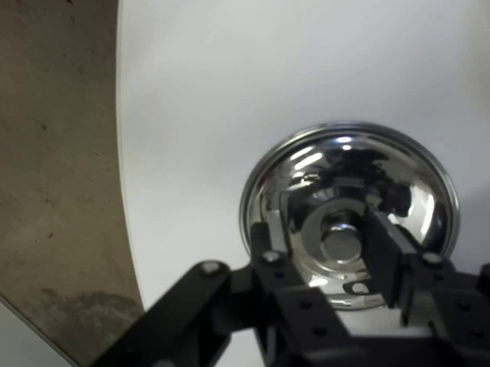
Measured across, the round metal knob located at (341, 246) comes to 0.016 m.
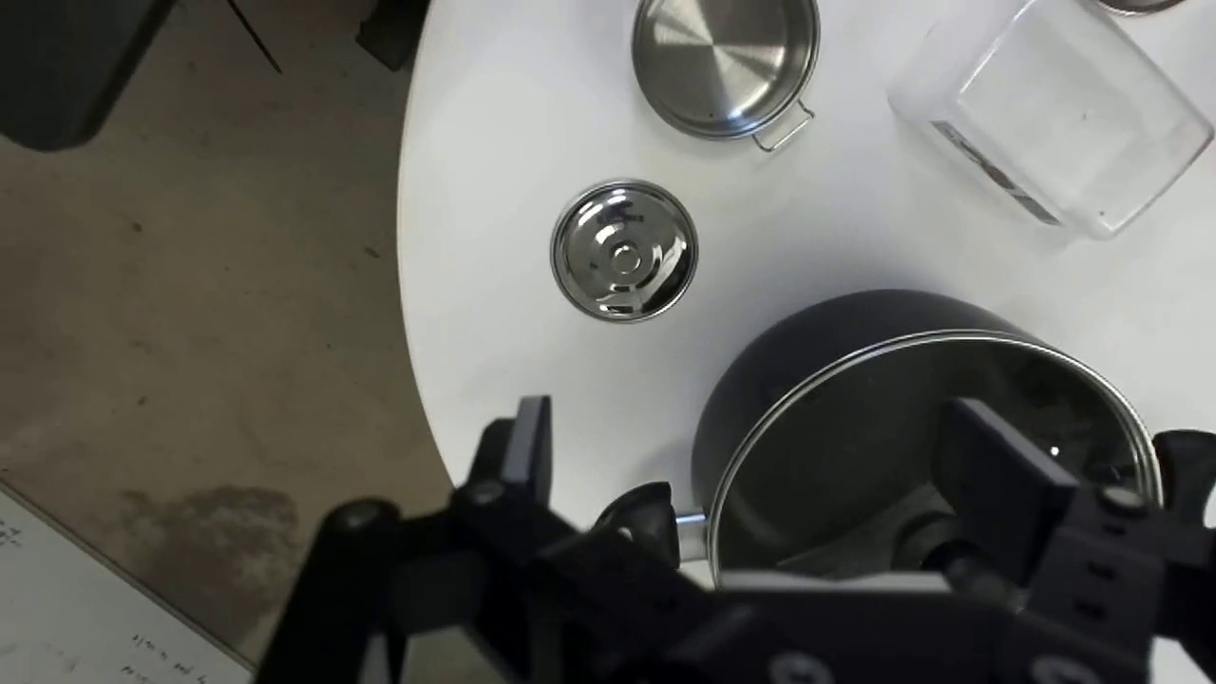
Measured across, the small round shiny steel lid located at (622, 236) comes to 0.095 m.
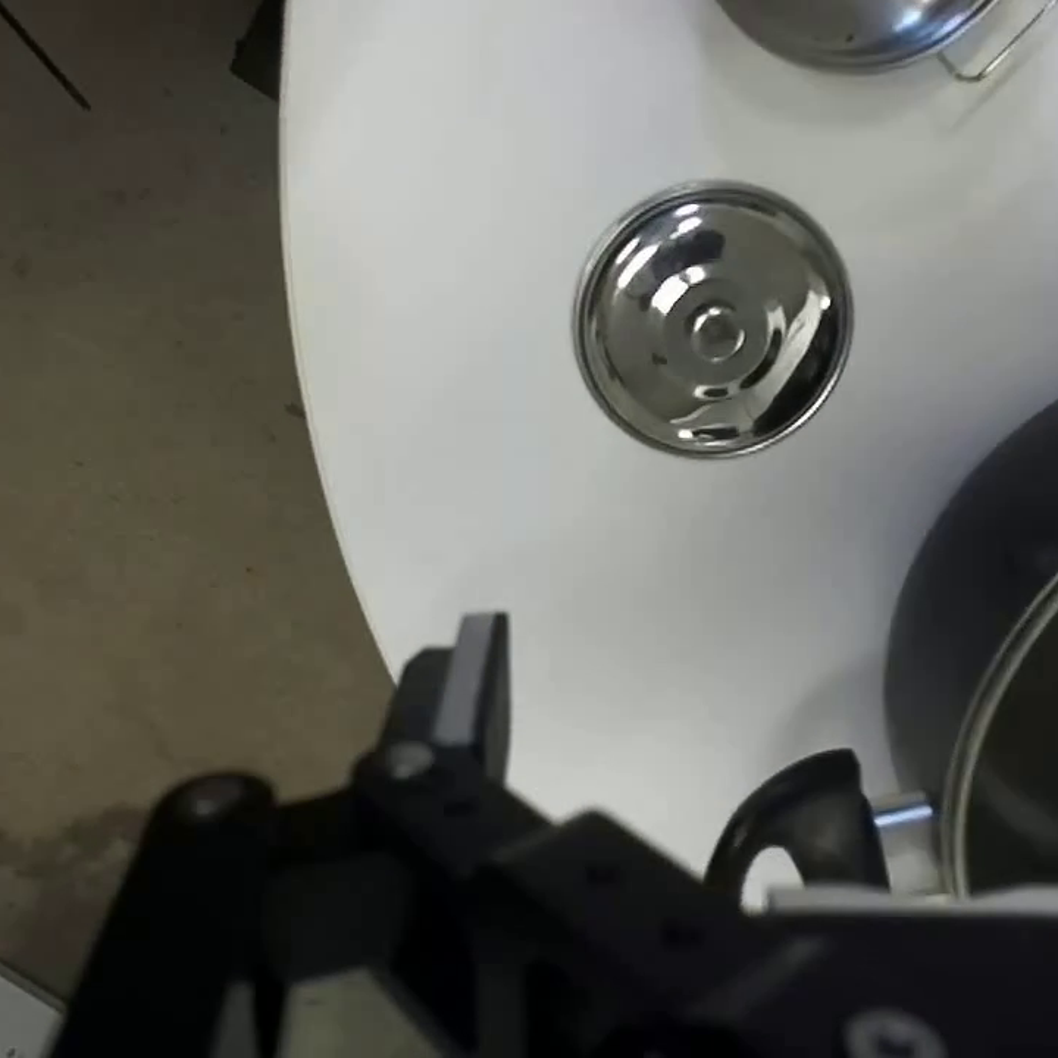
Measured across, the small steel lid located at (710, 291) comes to 0.094 m.
